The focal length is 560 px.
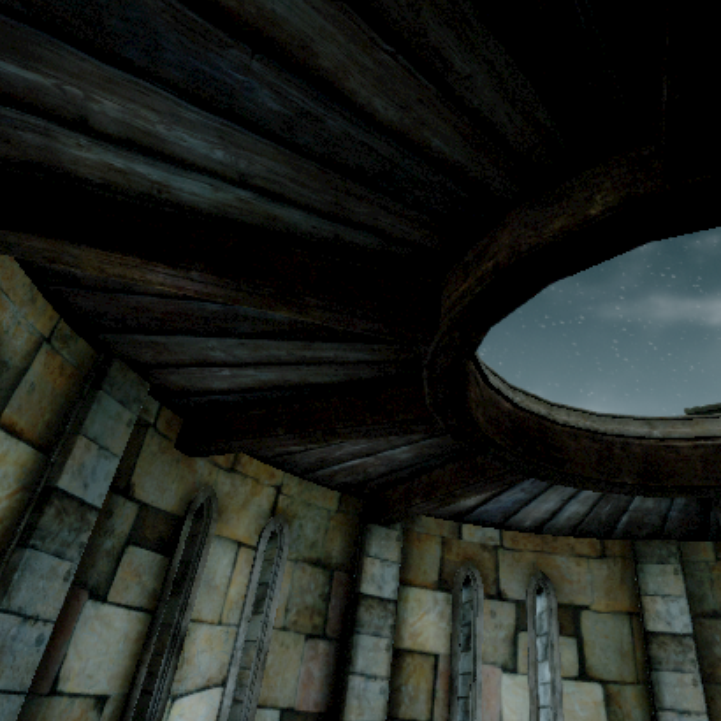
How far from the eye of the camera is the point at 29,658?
3826 millimetres

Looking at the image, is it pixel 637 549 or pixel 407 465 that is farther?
pixel 637 549

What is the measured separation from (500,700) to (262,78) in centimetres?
664

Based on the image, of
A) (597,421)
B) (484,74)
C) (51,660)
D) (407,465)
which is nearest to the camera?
(484,74)

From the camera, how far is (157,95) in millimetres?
2365

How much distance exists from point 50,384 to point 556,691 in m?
5.98

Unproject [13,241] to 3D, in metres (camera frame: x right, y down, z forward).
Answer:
(-1.72, -0.61, 2.94)

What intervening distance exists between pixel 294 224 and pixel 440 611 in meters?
5.33

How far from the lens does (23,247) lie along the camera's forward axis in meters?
2.96

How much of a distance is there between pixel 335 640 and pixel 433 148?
17.5 feet

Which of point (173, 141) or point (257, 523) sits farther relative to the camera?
point (257, 523)

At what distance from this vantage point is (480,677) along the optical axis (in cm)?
640

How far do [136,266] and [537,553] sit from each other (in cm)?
609

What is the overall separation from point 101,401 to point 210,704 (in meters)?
2.80

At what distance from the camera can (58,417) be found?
13.6 feet

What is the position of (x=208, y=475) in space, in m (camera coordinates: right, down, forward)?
(-1.41, 1.06, 5.61)

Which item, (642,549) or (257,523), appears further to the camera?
(642,549)

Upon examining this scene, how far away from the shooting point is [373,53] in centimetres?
204

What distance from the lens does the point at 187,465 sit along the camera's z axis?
540cm

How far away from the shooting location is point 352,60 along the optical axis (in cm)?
208

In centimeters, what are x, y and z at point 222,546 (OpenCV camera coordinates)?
(-126, 171, 559)

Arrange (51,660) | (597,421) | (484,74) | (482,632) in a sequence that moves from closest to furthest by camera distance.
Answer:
(484,74) → (51,660) → (597,421) → (482,632)

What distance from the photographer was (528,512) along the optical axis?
653 cm
